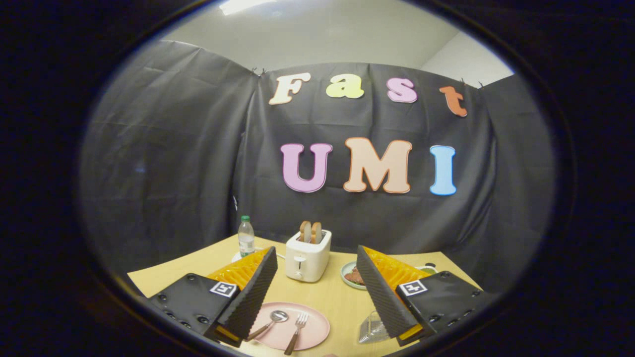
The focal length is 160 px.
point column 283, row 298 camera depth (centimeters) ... 36.3
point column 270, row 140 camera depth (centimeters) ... 94.8
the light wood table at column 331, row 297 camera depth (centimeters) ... 39.1
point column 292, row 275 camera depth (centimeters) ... 47.2
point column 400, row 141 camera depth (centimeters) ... 76.4
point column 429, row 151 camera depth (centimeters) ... 71.8
